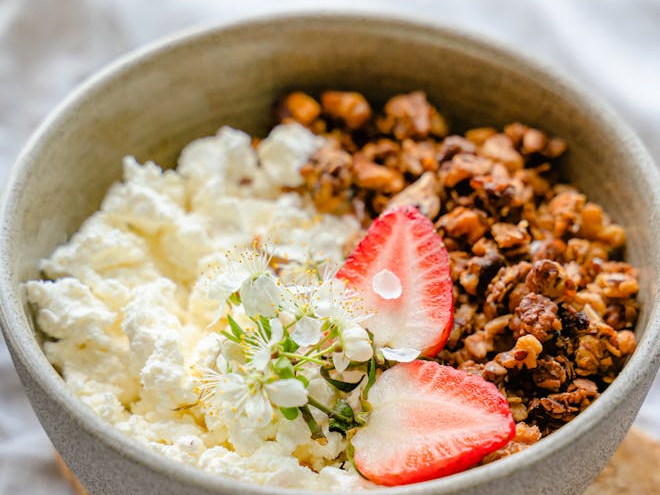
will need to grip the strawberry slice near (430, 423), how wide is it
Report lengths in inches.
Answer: 0.9in.
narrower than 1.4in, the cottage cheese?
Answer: No.
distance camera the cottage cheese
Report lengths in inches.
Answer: 14.3in.
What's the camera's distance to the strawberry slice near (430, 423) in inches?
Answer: 13.3in.
